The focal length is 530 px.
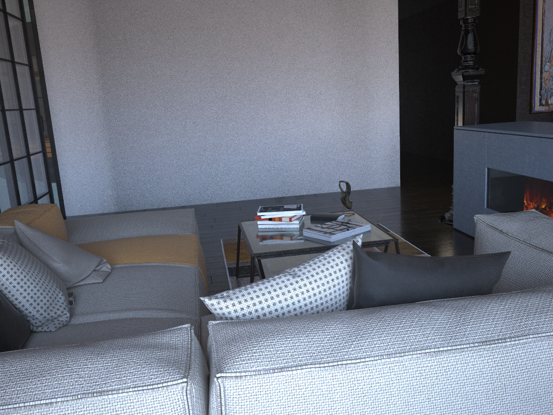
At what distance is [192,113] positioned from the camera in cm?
594

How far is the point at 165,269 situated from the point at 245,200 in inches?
148

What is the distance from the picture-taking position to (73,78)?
5.68 m

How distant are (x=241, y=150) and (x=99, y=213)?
1.77 metres

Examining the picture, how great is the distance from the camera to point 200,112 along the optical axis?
595cm

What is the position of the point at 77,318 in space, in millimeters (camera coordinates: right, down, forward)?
(-732, 408, 1931)

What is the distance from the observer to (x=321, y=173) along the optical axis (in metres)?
6.30

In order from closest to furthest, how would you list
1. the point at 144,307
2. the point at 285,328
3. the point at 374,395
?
1. the point at 374,395
2. the point at 285,328
3. the point at 144,307

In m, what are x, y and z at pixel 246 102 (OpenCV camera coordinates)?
(-0.34, -1.19, 6.01)

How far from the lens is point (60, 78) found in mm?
5657

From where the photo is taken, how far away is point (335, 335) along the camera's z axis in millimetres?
1107

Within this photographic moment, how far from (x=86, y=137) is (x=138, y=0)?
1568 mm

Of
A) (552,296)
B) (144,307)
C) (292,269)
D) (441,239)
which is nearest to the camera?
(552,296)

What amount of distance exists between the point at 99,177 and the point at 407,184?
367 cm

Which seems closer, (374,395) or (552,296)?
(374,395)

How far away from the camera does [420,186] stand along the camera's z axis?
20.8ft

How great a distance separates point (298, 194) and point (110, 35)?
8.92ft

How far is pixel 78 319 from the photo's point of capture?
75.9 inches

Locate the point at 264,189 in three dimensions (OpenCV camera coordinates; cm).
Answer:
(-14, -21, 623)

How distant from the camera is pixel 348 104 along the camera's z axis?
20.3ft

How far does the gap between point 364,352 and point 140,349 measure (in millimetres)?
461

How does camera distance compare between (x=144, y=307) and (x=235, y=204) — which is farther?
(x=235, y=204)

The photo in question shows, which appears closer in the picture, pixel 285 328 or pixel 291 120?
pixel 285 328
